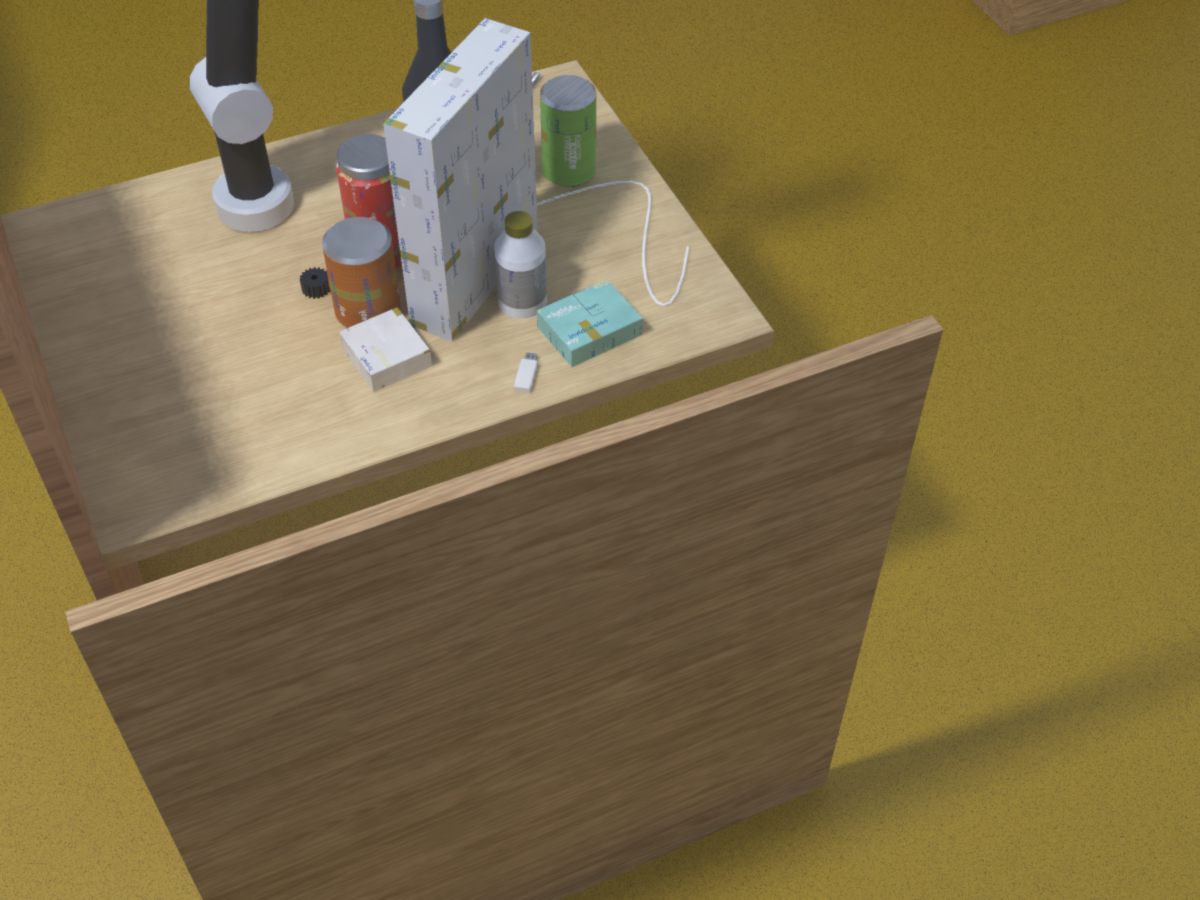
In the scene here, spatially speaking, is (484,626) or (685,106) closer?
(484,626)

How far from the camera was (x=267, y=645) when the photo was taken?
1.261m

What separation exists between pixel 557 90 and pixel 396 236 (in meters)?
0.259

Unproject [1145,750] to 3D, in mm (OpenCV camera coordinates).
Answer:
(751, 414, 2065)

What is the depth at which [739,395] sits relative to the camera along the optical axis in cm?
129.7

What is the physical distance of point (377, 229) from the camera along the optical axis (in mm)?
1612

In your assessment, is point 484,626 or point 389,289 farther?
point 389,289

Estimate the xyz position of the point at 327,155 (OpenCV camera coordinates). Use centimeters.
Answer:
(-33.8, -36.5, 186.0)

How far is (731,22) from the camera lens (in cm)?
314.3

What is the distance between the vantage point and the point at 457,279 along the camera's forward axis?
161.1 centimetres

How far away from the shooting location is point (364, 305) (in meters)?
1.631

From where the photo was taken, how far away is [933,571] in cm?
225.4

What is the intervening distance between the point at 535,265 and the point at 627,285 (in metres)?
0.135

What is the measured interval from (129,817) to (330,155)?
0.912 m

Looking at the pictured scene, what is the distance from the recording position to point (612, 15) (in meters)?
3.157

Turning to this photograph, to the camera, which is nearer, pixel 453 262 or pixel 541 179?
pixel 453 262

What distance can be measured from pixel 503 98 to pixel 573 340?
26.5 cm
